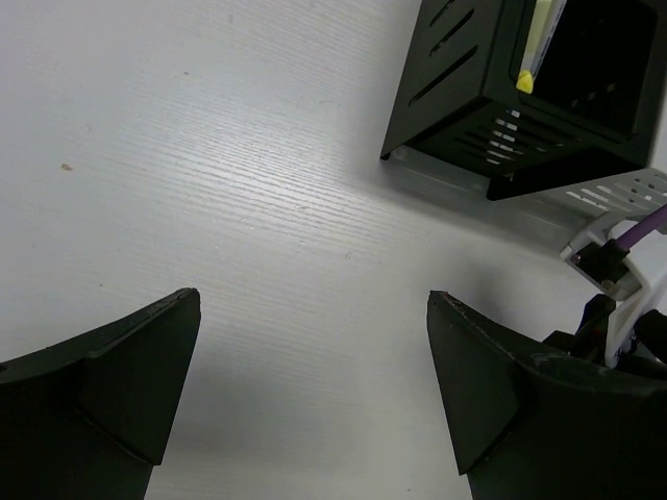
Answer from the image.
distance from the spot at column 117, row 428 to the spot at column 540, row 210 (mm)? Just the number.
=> 362
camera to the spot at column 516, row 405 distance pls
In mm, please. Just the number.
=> 78
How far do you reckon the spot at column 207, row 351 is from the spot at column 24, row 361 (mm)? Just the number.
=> 208
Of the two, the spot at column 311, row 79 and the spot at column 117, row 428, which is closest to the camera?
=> spot at column 117, row 428
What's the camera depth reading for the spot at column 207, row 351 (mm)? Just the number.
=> 285
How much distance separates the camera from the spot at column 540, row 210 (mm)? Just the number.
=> 356
